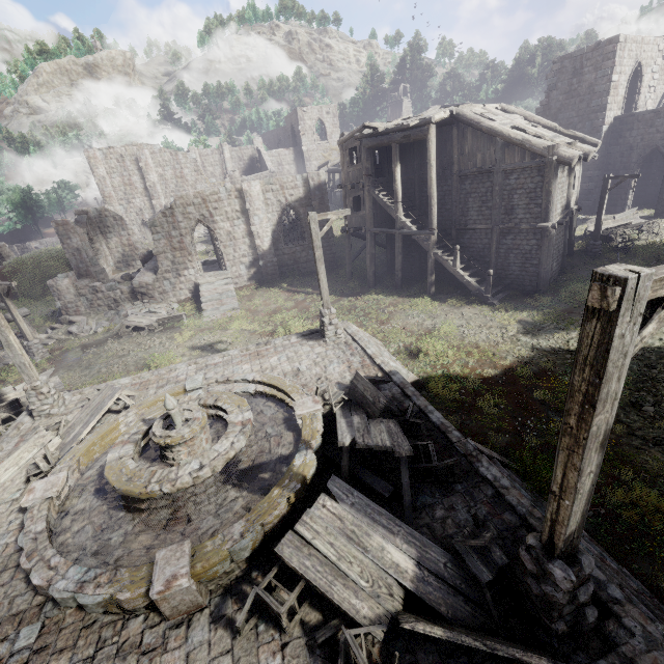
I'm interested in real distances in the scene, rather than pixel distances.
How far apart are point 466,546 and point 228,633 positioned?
3.75 meters

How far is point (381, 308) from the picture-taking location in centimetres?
1947

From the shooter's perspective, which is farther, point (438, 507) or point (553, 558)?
point (438, 507)

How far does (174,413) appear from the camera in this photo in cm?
717

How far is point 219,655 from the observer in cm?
468

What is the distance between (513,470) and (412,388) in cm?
306

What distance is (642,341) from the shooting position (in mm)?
2961

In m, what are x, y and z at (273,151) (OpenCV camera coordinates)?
(-8.17, -25.08, 46.25)

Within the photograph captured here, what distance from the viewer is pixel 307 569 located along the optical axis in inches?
193

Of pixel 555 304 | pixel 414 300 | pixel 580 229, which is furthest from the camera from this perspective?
pixel 580 229

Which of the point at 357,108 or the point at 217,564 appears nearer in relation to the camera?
the point at 217,564

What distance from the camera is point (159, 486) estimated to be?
20.2ft

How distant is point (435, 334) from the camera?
50.9 ft

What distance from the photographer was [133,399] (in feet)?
35.2

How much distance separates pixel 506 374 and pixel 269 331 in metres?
12.0

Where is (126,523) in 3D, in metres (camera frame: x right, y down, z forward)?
(-3.87, 3.60, 6.25)

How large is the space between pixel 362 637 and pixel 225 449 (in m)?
3.92

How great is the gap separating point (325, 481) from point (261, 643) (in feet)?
9.18

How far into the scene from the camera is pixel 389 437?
7.10 m

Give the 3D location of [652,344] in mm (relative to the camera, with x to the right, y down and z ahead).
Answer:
(11712, 475, 12148)

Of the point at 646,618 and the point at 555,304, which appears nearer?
the point at 646,618

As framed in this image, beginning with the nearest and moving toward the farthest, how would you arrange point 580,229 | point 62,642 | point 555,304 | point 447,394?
1. point 62,642
2. point 447,394
3. point 555,304
4. point 580,229

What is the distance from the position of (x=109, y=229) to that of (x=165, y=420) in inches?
1238
